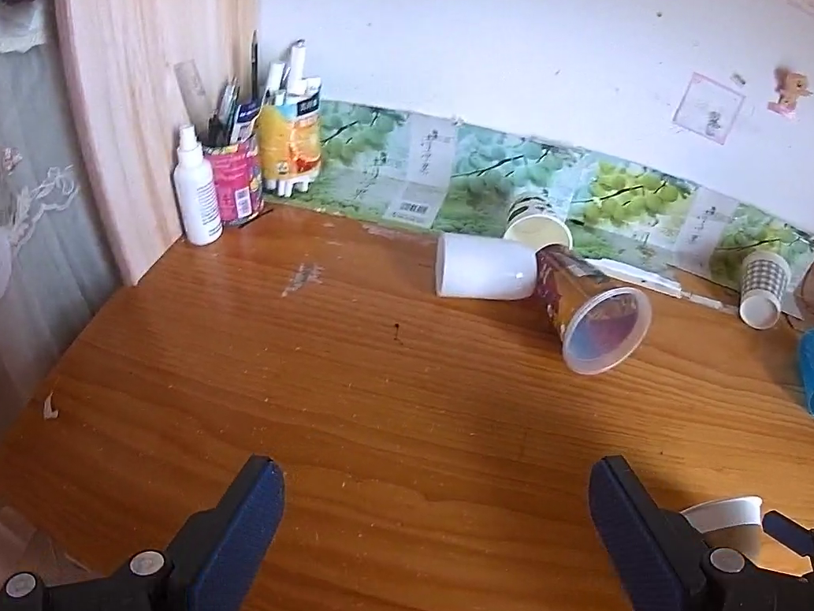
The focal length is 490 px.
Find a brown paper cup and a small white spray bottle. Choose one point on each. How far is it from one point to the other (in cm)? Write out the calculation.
Brown paper cup: at (589, 344), depth ~ 43.4 cm
Small white spray bottle: at (191, 176), depth ~ 43.1 cm
Offset across the image ~ 42.6 cm
Depth offset = 43.4 - 43.1 = 0.3 cm
Distance = sqrt(offset across the image**2 + depth offset**2) = sqrt(42.6**2 + 0.3**2) = 42.6 cm
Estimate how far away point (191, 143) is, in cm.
41.4
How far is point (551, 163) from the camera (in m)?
0.549
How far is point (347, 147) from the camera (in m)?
0.599
